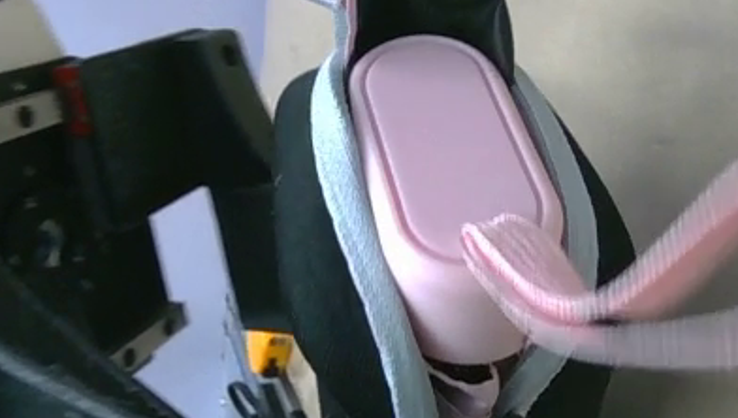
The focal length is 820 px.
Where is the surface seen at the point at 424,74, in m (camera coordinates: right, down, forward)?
(0.009, -0.022, 0.134)

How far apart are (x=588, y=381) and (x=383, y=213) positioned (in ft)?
0.177

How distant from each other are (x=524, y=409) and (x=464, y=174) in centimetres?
3.8

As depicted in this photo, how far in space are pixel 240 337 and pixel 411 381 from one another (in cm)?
69.3

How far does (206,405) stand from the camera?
0.856 m

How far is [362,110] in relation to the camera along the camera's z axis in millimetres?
130

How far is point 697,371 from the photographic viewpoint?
0.625ft

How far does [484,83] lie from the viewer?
0.133 m

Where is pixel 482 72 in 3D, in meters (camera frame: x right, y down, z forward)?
(0.019, -0.023, 0.135)

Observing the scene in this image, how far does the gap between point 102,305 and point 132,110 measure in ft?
0.188

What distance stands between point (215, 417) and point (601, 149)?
0.709m

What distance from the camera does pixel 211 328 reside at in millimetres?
834

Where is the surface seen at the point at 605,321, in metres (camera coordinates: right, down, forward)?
(0.033, 0.016, 0.111)

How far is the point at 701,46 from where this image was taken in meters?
0.192

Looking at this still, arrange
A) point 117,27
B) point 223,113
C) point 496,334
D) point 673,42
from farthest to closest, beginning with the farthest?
1. point 117,27
2. point 223,113
3. point 673,42
4. point 496,334

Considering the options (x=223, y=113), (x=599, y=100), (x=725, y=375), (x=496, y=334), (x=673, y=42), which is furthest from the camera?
(x=223, y=113)

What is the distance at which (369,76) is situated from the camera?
0.439 ft

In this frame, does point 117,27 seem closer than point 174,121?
No

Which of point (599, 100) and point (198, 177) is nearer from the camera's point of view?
point (599, 100)

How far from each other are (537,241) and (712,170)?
0.096m

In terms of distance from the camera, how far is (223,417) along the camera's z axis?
862 millimetres

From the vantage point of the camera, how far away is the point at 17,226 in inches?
8.55

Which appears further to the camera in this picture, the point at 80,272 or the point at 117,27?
the point at 117,27
